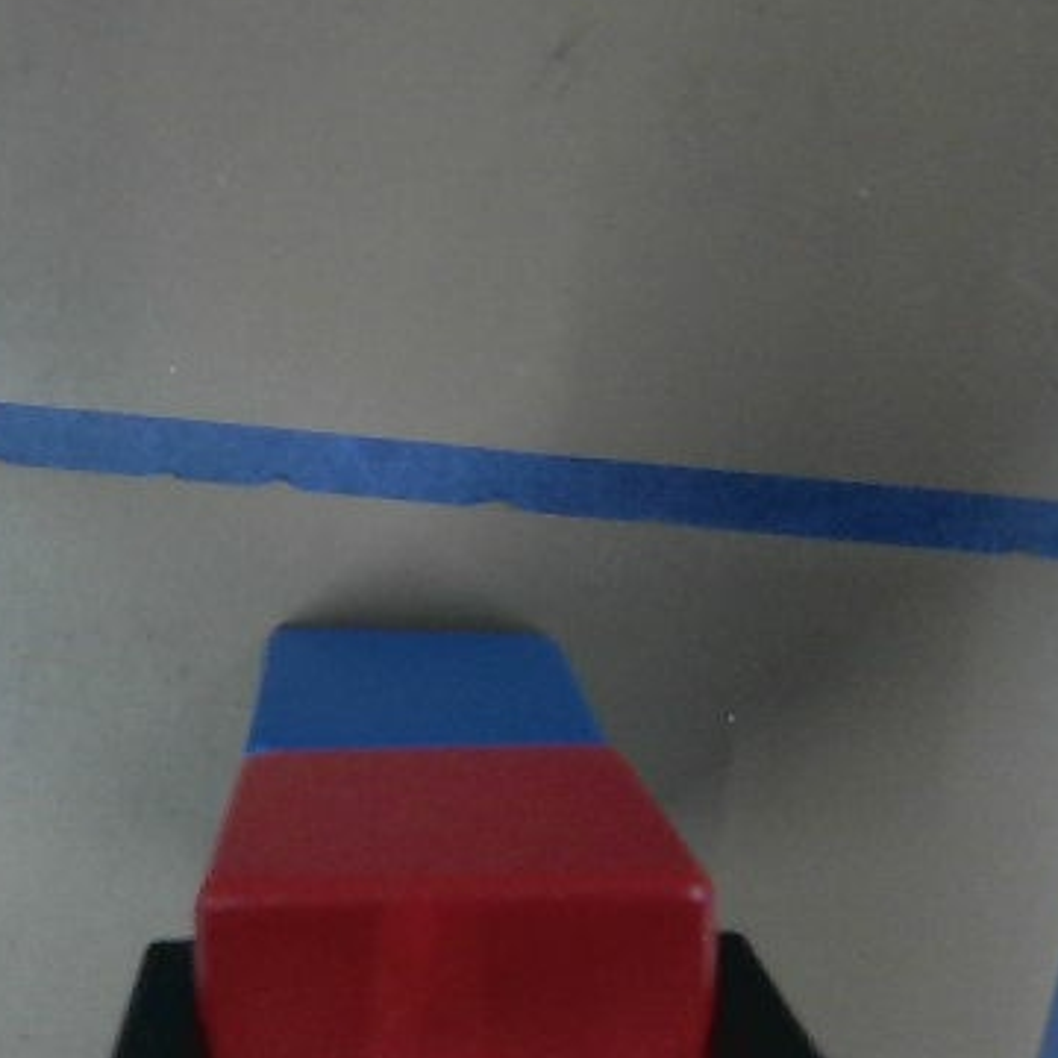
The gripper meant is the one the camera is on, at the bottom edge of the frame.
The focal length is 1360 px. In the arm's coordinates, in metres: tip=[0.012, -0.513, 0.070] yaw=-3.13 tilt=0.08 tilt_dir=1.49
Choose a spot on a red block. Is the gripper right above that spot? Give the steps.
Red block: pixel (454, 941)
Where the gripper would land: (444, 1018)
Error right in the picture ≈ -0.001 m
Error up in the picture ≈ 0.020 m
Picture right, in the arm's axes = (cos(yaw), sin(yaw)) = (cos(-3.13), sin(-3.13)) = (-1.000, -0.012)
Picture up, in the arm's axes = (-sin(yaw), cos(yaw)) = (0.012, -1.000)
Move = error right · picture right + error up · picture up = -0.001 · (-1.000, -0.012) + 0.020 · (0.012, -1.000) = (0.001, -0.020) m
New position = tip + move = (0.012, -0.513) + (0.001, -0.020) = (0.013, -0.533) m
Distance to move = √(0.001² + (-0.020)²) = 0.02002 m
Lined up (within 0.02 m)? 0.02002 ≥ 0.02, so no
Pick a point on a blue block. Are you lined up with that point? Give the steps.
Blue block: pixel (421, 689)
Where the gripper would land: (444, 1018)
Error right in the picture ≈ -0.001 m
Error up in the picture ≈ 0.026 m
Picture right, in the arm's axes = (cos(yaw), sin(yaw)) = (cos(-3.13), sin(-3.13)) = (-1.000, -0.012)
Picture up, in the arm's axes = (-sin(yaw), cos(yaw)) = (0.012, -1.000)
Move = error right · picture right + error up · picture up = -0.001 · (-1.000, -0.012) + 0.026 · (0.012, -1.000) = (0.001, -0.026) m
New position = tip + move = (0.012, -0.513) + (0.001, -0.026) = (0.013, -0.539) m
Distance to move = √(0.001² + (-0.026)²) = 0.026 m
Lined up (within 0.02 m)? 0.026 ≥ 0.02, so no
